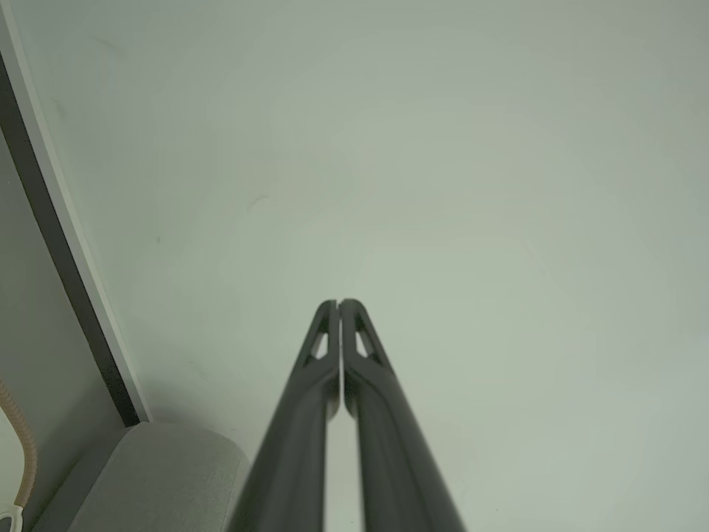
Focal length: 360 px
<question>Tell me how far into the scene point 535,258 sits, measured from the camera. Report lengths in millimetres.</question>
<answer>623 mm</answer>
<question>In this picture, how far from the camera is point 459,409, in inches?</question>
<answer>31.2 in</answer>
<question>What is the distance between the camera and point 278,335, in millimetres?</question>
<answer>685 mm</answer>
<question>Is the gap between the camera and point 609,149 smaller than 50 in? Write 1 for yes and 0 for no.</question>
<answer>1</answer>
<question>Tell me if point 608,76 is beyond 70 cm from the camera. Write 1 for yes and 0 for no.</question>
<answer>0</answer>
